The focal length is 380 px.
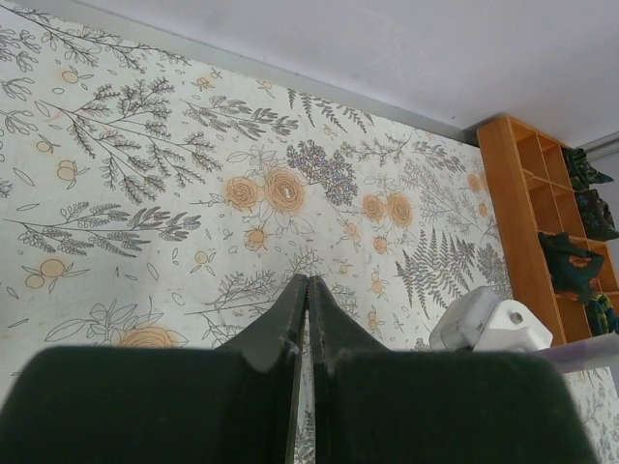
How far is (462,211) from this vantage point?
19.11 inches

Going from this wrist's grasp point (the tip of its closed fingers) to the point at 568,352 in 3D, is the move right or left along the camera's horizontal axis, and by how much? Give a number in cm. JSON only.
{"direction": "right", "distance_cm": 9.2}

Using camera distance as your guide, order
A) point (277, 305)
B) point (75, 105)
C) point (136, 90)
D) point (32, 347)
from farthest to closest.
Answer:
point (136, 90), point (75, 105), point (32, 347), point (277, 305)

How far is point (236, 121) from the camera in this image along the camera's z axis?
1.039 feet

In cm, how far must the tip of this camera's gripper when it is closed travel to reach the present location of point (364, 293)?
21.1

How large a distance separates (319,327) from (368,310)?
0.868ft

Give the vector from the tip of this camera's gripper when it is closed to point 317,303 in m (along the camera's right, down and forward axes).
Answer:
(0.006, 0.001, -0.038)

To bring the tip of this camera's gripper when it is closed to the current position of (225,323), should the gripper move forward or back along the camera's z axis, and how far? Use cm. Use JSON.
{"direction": "forward", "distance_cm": 11.7}

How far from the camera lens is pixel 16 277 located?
0.673ft

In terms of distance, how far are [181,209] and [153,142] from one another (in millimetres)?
53

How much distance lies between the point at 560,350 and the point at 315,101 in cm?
31.7

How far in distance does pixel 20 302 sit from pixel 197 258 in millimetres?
103

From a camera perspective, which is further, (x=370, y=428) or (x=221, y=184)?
(x=221, y=184)

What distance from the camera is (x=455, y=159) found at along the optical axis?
50.7 cm

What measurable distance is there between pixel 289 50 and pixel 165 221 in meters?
0.214

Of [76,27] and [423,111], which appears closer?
[76,27]

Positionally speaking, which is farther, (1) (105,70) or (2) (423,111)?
(2) (423,111)

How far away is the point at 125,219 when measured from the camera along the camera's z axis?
24.6 cm

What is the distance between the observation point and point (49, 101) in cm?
23.7

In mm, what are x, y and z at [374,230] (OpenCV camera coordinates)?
(63, -7, 380)

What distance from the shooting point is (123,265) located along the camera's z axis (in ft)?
0.780

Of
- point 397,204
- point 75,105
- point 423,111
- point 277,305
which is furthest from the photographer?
point 423,111

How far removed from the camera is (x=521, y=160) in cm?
58.8

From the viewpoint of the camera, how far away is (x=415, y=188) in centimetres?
43.8

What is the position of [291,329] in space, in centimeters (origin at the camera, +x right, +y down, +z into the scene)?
(-0.5, 2.2, 9.1)

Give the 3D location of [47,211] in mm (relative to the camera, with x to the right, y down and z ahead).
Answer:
(-157, -15, 221)

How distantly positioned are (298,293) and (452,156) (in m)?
0.449
